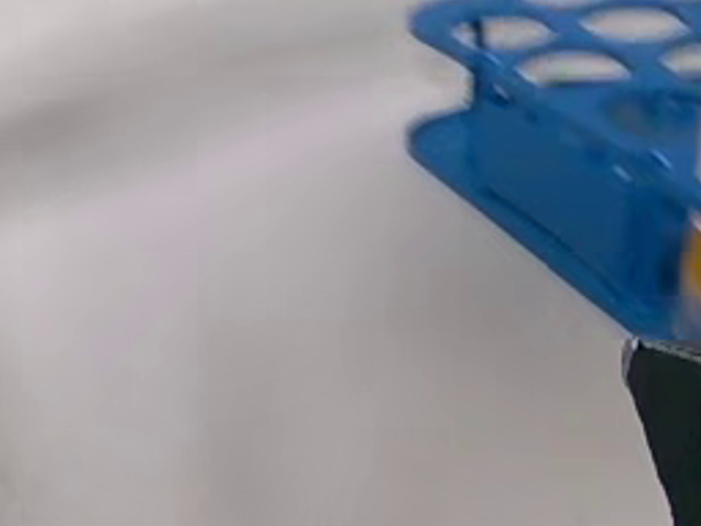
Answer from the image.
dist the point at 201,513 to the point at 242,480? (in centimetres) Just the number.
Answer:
1.3
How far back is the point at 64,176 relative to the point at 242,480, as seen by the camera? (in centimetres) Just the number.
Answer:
12.9
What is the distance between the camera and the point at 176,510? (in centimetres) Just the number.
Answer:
22.6
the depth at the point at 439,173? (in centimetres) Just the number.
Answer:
33.9
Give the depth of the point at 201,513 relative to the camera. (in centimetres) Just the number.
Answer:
22.5
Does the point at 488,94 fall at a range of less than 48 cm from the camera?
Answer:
yes
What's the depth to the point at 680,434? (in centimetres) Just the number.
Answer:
9.9
